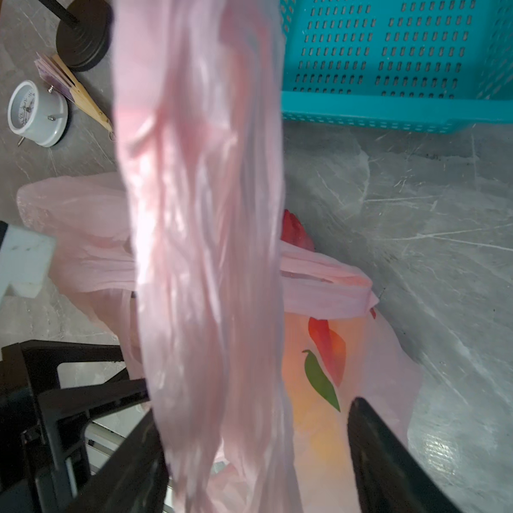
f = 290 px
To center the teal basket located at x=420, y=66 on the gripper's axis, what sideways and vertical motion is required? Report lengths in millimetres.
Move 168 mm to the right and 111 mm up.
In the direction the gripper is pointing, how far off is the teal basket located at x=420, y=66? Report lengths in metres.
The teal basket located at x=420, y=66: 0.278 m.
